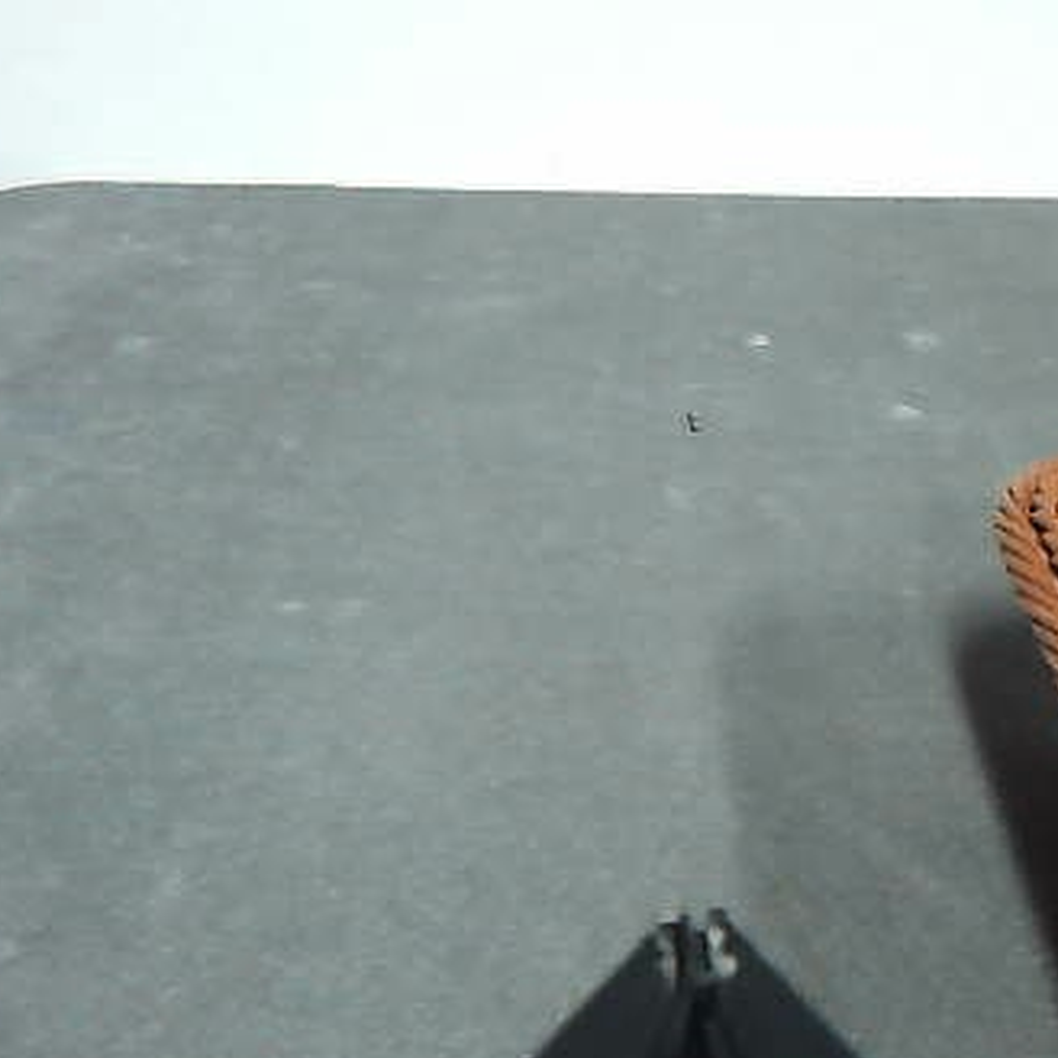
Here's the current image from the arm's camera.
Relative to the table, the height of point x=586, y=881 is 0.0 in.
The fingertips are 4.6 in off the table.
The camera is 8.4 in above the table.
